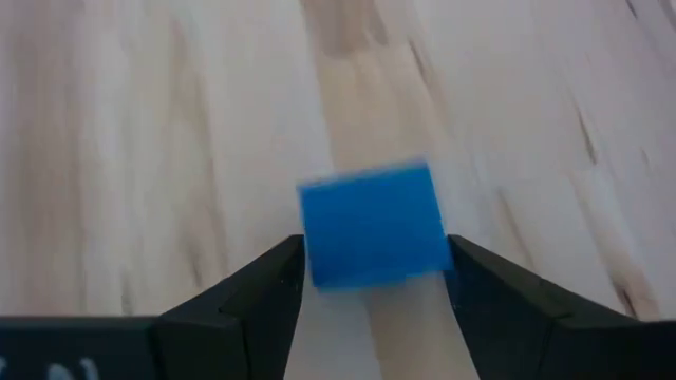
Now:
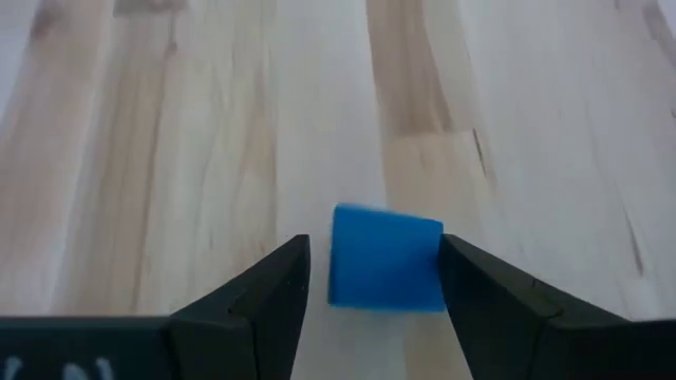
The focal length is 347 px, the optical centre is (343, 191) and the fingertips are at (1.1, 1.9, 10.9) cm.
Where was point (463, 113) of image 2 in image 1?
[398, 25]
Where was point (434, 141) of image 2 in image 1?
[369, 59]
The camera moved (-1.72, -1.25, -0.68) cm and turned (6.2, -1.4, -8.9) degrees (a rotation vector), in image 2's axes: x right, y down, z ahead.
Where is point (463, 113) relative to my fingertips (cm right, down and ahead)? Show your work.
In image 1: (398, 25)
Lens distortion: small
Corrected for the turn = (398, 25) rotated by (-6.2, 1.4, 8.9) degrees = (425, 79)
Shift in x = 425 - 463 = -38 px
Pixels from centre = 425 - 343 = 82 px
Depth = (focal length × move right - pixels from centre × move ahead) / shift = (347 × (-1.72) - 82 × (-0.68)) / (-38) = (-596.84 - (-55.76)) / (-38) = -541.08 / (-38) = 14.2 cm
Right of the camera = (x - centre x) × depth / focal length = (463 - 343) × 14.2 / 347 = 4.9 cm
Down from the camera = (y - centre y) × depth / focal length = (113 - 191) × 14.2 / 347 = -3.2 cm
From the fingertips = (right, down, depth) - fingertips = (4.9, -3.2, 14.2) - (1.1, 1.9, 10.9) = (3.8, -5.1, 3.3) cm
Between the fingers? no
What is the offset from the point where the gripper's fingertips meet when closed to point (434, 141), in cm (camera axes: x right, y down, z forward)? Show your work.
In image 1: (369, 59)
Lens distortion: small
Corrected for the turn = (369, 59) rotated by (-6.2, 1.4, 8.9) degrees = (393, 106)
Shift in x = 393 - 434 = -41 px
Pixels from centre = 393 - 343 = 50 px
Depth = (focal length × move right - pixels from centre × move ahead) / shift = (347 × (-1.72) - 50 × (-0.68)) / (-41) = (-596.84 - (-34)) / (-41) = -562.84 / (-41) = 13.7 cm
Right of the camera = (x - centre x) × depth / focal length = (434 - 343) × 13.7 / 347 = 3.6 cm
Down from the camera = (y - centre y) × depth / focal length = (141 - 191) × 13.7 / 347 = -2.0 cm
From the fingertips = (right, down, depth) - fingertips = (3.6, -2.0, 13.7) - (1.1, 1.9, 10.9) = (2.5, -3.9, 2.8) cm
Between the fingers? no
